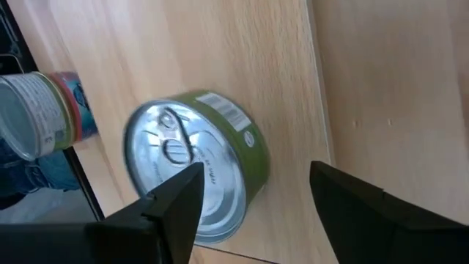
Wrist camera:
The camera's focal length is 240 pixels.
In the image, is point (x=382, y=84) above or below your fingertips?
In the image, point (x=382, y=84) is above the fingertips.
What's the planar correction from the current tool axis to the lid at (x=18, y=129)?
The sideways and vertical offset from the gripper's axis to the lid at (x=18, y=129) is 9 inches to the left and 1 inch down.
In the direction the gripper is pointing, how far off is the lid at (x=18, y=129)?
The lid at (x=18, y=129) lies ahead of the gripper tips, along the gripper axis, by 5 inches.
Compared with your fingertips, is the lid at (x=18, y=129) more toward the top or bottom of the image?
The lid at (x=18, y=129) is nearer the top of the image than the fingertips.
